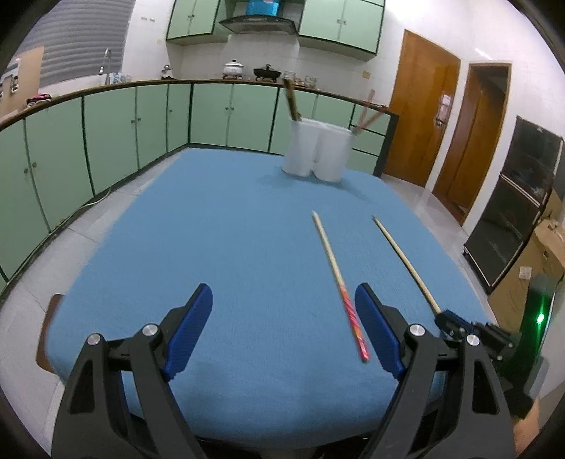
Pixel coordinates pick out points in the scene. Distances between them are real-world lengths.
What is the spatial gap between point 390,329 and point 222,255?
0.667ft

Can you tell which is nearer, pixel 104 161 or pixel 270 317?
pixel 270 317

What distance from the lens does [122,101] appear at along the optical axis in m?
0.981

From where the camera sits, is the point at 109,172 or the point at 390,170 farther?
the point at 390,170

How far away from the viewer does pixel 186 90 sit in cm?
173.0

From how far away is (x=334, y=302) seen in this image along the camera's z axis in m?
0.215

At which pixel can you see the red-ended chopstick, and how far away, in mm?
(338, 282), 237 mm

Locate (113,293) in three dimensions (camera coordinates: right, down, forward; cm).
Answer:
(-17.4, 6.4, 16.4)

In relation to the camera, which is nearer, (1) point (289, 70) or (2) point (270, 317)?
(2) point (270, 317)

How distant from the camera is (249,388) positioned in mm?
131

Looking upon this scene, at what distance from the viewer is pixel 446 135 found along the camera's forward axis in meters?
2.056

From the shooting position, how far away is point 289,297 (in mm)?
212

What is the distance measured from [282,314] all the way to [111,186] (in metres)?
1.670

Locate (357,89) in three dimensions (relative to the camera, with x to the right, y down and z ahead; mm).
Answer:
(861, -1669, 2043)

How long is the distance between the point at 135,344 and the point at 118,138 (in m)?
1.662

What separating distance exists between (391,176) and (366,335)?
283.7cm

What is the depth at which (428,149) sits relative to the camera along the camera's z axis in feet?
7.457

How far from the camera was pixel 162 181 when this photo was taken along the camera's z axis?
367 millimetres
